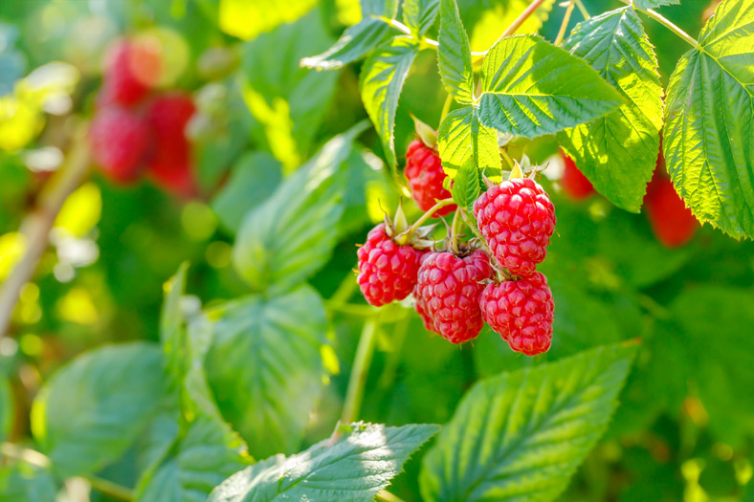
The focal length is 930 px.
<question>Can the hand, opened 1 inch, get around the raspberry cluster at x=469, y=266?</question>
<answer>no</answer>
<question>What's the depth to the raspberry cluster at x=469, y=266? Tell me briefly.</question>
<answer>Maybe 8.9 inches.</answer>
